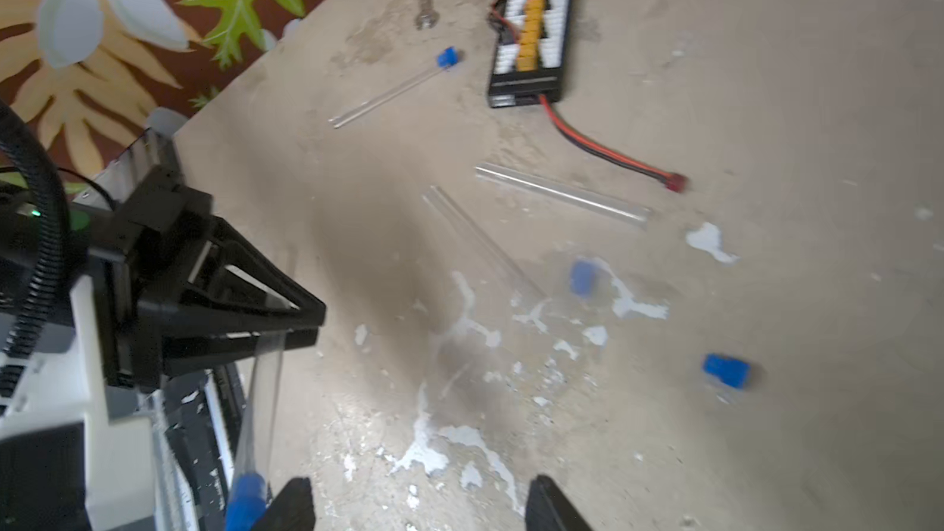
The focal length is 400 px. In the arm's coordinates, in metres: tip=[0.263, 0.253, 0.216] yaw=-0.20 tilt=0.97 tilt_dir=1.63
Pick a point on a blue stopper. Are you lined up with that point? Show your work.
Blue stopper: at (243, 503)
Going straight down, the gripper lands at: (524, 492)
Offset right in the image ~ -0.093 m
Offset up in the image ~ -0.004 m
Image right, in the arm's axes = (cos(yaw), sin(yaw)) = (cos(-0.20), sin(-0.20)) = (0.980, -0.199)
Image up, in the arm's axes = (-sin(yaw), cos(yaw)) = (0.199, 0.980)
Move = offset right * image right + offset up * image up = -0.093 * (0.980, -0.199) + (-0.004) * (0.199, 0.980) = (-0.092, 0.015) m
Target = tip + move = (0.263, 0.253) + (-0.092, 0.015) = (0.171, 0.268) m
Distance to move = sqrt((-0.092)**2 + 0.015**2) = 0.093 m
Lined up (within 0.02 m)? 0.093 >= 0.02, so no
